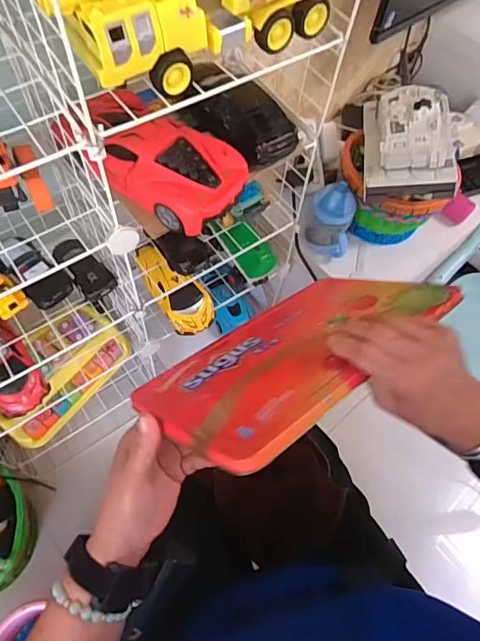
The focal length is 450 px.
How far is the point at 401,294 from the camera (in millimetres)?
439

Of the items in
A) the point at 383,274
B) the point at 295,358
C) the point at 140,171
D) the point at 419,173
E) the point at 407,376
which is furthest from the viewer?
the point at 383,274

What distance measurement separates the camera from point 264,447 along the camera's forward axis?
11.36 inches

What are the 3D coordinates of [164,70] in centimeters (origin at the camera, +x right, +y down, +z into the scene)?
(-6.8, -22.6, 40.7)

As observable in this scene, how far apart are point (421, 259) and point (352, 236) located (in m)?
0.148

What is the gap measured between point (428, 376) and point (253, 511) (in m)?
0.322

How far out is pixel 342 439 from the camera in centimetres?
100.7

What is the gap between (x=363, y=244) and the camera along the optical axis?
0.855 meters

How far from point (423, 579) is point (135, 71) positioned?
1.000 m

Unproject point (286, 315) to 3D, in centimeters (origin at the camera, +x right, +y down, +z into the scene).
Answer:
(4.9, -0.5, 48.1)

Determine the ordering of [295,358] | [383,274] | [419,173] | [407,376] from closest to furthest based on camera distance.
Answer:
[407,376] → [295,358] → [419,173] → [383,274]

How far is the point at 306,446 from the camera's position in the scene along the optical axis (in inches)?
22.67

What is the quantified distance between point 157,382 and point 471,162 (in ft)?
2.946

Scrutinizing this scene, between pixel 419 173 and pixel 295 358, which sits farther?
pixel 419 173

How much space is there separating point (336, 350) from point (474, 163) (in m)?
0.837

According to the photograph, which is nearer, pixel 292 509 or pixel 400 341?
pixel 400 341

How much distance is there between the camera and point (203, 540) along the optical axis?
51.5cm

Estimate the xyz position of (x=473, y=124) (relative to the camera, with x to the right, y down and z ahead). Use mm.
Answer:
(521, -438, 1004)

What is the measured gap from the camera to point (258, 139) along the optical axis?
0.560m

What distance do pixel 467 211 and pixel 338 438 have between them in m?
0.547

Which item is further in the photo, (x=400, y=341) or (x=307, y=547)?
(x=307, y=547)

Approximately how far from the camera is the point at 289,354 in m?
0.382

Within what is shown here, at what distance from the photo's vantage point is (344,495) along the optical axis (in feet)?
1.822
